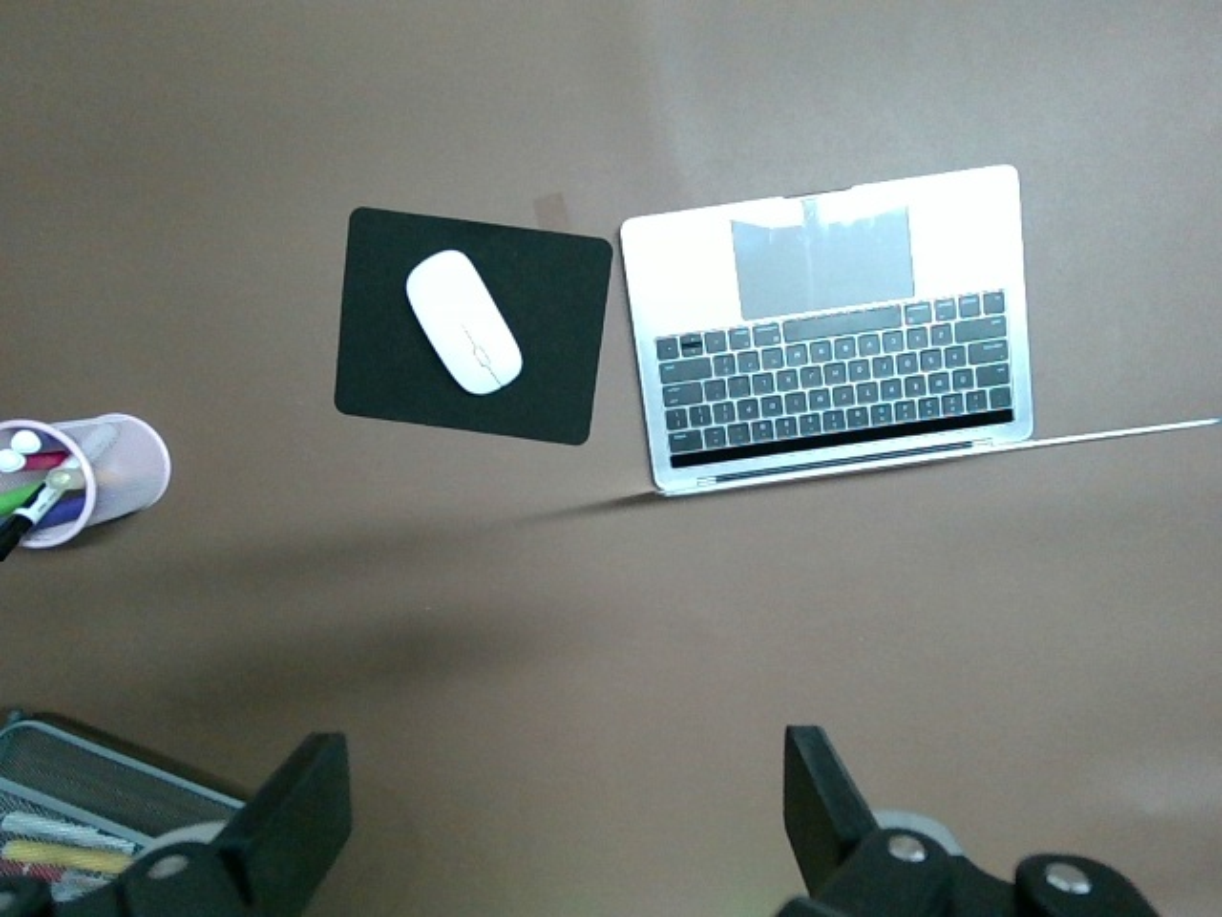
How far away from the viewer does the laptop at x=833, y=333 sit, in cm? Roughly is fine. Maybe 57 cm.
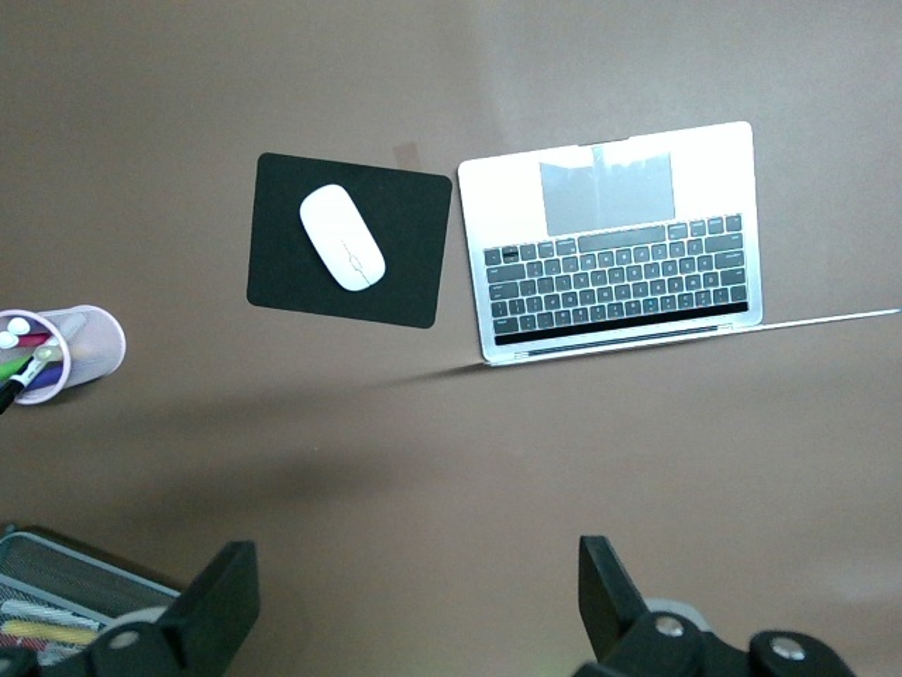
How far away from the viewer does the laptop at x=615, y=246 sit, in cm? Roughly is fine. Maybe 57 cm.
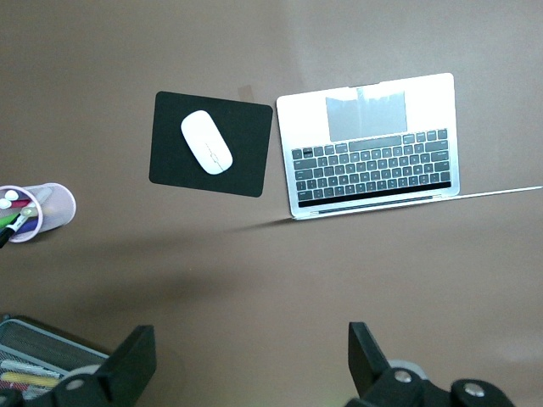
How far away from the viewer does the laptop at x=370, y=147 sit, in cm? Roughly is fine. Maybe 57 cm.
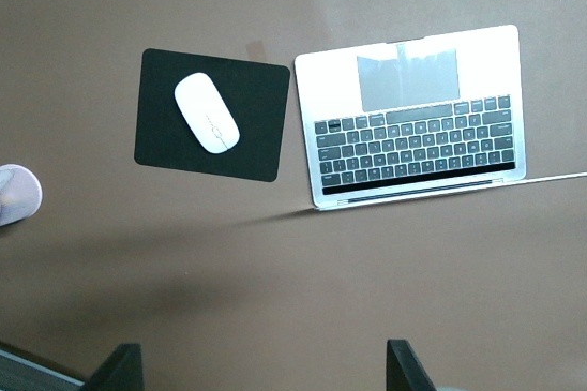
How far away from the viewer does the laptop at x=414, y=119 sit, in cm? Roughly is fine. Maybe 57 cm.
